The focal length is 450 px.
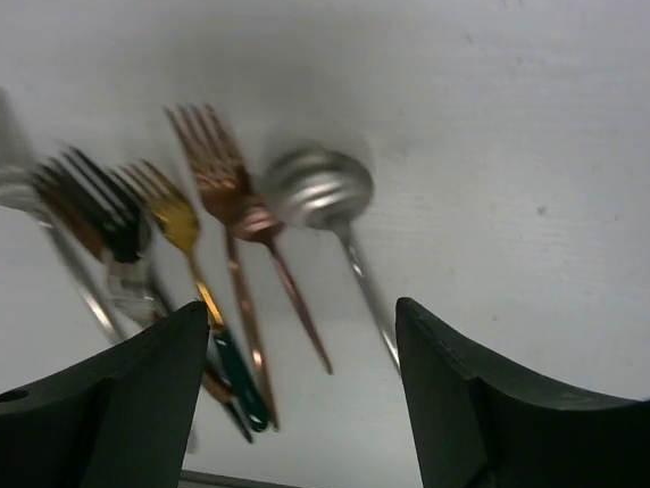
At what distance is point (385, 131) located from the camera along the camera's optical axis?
0.644 ft

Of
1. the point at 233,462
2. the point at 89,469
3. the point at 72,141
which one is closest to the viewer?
the point at 89,469

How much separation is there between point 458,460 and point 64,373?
0.079 m

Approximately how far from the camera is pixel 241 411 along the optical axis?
0.950 feet

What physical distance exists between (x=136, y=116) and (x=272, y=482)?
27.5 centimetres

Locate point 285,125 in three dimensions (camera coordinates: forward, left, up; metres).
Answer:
(0.199, 0.017, 0.052)

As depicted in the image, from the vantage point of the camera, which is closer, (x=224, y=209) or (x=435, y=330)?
(x=435, y=330)

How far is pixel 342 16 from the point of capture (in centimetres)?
17.6

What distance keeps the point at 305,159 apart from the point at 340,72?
0.039 m

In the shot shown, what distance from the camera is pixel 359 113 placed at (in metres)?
0.194

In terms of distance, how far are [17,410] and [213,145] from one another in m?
0.160

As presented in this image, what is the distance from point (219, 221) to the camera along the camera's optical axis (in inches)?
8.87

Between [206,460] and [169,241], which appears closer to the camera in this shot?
[169,241]

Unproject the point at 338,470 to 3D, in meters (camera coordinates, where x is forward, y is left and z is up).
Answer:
(0.314, -0.009, -0.160)

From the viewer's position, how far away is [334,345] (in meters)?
0.258

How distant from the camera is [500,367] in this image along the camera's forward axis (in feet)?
0.287

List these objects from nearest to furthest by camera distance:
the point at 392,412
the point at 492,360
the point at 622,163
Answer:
1. the point at 492,360
2. the point at 622,163
3. the point at 392,412

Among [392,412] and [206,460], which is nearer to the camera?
[392,412]

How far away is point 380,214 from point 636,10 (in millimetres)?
123

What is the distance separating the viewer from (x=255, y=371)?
0.270 m

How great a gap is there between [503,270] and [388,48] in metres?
0.119

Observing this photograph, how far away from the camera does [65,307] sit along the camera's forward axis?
26.6 cm

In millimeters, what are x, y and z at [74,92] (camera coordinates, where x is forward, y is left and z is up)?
(201, 114, 69)
